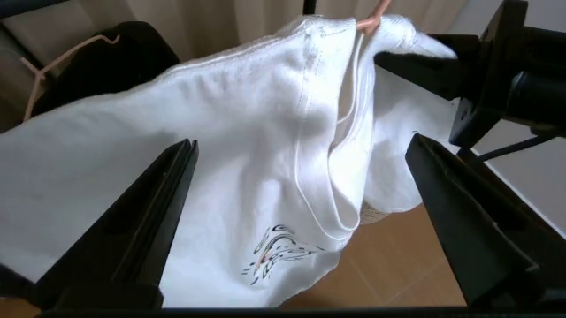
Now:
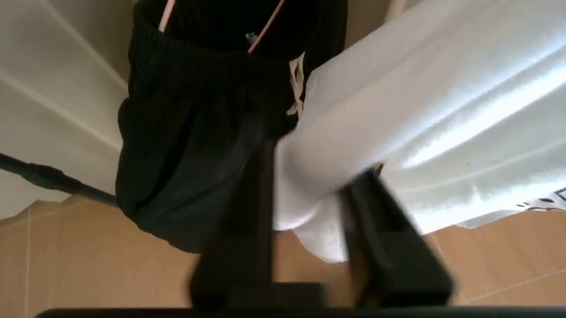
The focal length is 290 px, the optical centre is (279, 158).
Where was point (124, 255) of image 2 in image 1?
out of view
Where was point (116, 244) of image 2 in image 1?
out of view
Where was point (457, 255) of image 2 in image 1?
[368, 266]
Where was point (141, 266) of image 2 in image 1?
out of view
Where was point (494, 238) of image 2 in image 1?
[394, 243]
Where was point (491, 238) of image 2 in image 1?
[391, 243]
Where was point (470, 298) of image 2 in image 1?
[384, 301]
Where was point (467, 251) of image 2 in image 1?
[375, 260]
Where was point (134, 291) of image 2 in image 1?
out of view
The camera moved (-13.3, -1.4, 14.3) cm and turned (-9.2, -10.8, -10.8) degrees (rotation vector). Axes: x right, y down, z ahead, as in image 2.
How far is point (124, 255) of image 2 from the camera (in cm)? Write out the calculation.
Match in image 1: out of view, so can't triangulate
Depth by eye: about 121.6 cm
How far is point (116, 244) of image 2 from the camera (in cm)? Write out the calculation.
Match in image 1: out of view, so can't triangulate
Depth by eye: about 123.8 cm
